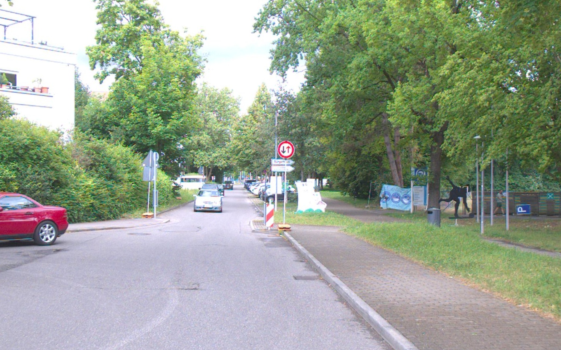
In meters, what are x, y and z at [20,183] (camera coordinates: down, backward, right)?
(0.26, -21.36, -8.58)

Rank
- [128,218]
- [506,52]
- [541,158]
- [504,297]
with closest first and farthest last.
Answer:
[504,297]
[541,158]
[506,52]
[128,218]

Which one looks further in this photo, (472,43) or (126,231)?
(472,43)

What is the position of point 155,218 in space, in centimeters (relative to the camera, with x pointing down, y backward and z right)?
(187, -2885, -553)

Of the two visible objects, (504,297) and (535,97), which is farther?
(535,97)

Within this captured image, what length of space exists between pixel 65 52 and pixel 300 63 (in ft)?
45.0

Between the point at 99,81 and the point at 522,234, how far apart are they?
33.0 m

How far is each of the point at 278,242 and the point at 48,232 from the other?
6.33 meters

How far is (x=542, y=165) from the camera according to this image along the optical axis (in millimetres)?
22627

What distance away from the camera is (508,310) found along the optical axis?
7630 mm

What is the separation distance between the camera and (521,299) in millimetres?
8219

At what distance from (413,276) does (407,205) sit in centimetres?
4103

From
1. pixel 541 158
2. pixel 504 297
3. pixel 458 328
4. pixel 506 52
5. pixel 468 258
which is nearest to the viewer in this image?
pixel 458 328

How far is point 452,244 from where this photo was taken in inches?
560

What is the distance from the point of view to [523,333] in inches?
256

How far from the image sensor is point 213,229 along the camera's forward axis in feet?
79.9

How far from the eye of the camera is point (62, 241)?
16.6 m

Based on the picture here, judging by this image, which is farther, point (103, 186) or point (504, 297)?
point (103, 186)

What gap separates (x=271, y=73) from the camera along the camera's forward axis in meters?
39.3

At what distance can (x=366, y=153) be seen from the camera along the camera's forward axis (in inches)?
2089

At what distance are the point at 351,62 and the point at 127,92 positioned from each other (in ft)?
57.1

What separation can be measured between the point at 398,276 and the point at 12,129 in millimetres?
15519

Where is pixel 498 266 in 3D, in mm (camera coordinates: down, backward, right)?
(1440, -10811, 3577)
